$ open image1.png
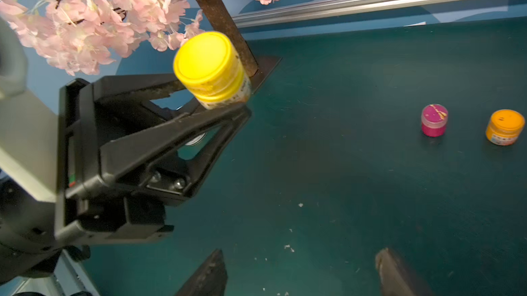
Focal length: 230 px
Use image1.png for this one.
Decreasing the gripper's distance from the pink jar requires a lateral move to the right.
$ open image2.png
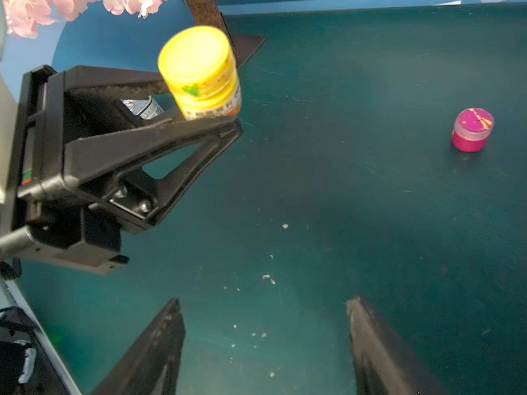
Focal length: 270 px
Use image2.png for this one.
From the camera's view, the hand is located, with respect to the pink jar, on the left.
